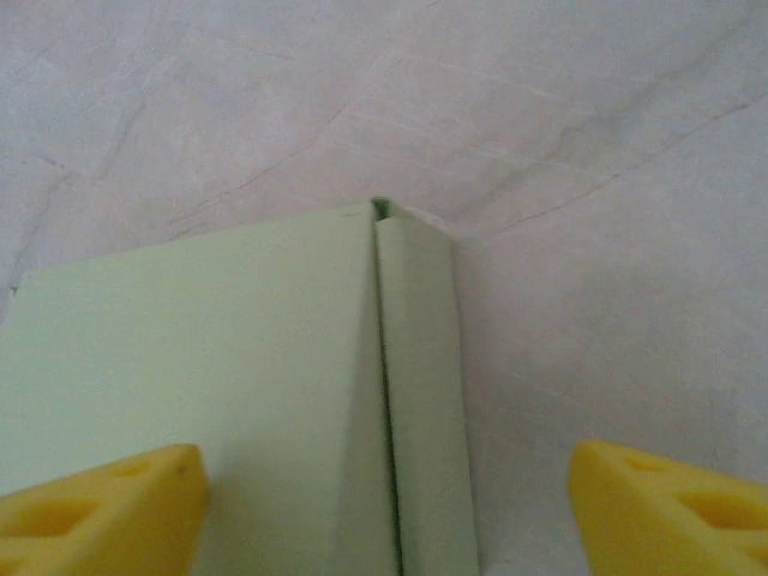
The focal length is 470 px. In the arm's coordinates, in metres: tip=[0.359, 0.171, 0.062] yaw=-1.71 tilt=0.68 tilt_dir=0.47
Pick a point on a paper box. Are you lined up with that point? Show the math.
Paper box: at (421, 396)
Where the gripper would land, going straight down: (404, 455)
Offset right in the image ≈ 0.001 m
Offset up in the image ≈ 0.011 m
Image right, in the arm's axes = (cos(yaw), sin(yaw)) = (cos(-1.71), sin(-1.71)) = (-0.139, -0.990)
Image up, in the arm's axes = (-sin(yaw), cos(yaw)) = (0.990, -0.139)
Move = offset right × image right + offset up × image up = 0.001 × (-0.139, -0.990) + 0.011 × (0.990, -0.139) = (0.011, -0.003) m
Goal = tip + move = (0.359, 0.171) + (0.011, -0.003) = (0.370, 0.168) m
Distance to move = √(0.011² + (-0.003)²) = 0.011 m
Lined up (within 0.02 m)? 0.011 < 0.02, so yes
